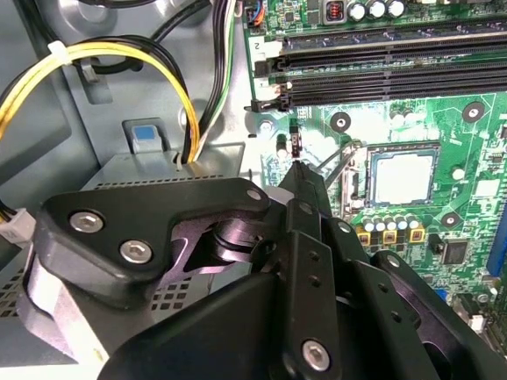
Which side of the cpu would you tap to send it away from the middle of the picture, left or right?
a. left
b. right
a

Sweeping sideways from the photo's centre, which direction gets you to the edge without ever passing the cpu, left or right?
a. right
b. left
b

